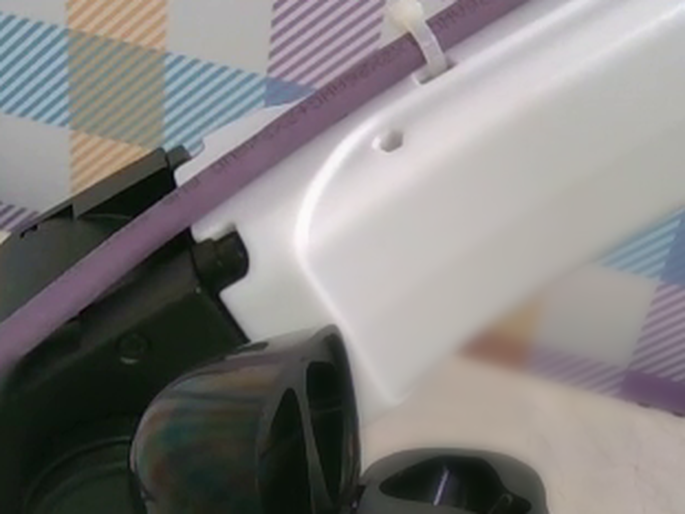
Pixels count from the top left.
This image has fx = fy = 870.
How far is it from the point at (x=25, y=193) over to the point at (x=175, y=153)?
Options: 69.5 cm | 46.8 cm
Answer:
69.5 cm
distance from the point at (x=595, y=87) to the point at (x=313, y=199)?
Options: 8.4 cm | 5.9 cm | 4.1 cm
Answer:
5.9 cm
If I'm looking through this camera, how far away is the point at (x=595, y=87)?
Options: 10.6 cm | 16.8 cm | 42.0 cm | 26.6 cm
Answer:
16.8 cm
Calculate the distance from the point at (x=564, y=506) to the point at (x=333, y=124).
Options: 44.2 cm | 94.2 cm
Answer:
44.2 cm
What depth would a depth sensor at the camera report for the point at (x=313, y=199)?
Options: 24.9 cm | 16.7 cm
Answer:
16.7 cm
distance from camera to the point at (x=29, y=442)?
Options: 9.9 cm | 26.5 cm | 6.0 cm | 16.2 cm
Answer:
16.2 cm
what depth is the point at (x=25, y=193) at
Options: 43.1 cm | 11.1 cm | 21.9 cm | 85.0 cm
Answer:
85.0 cm
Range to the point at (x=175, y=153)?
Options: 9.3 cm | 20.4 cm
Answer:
20.4 cm
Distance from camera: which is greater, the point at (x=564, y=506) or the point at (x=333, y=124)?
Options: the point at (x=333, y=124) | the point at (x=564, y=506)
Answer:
the point at (x=564, y=506)
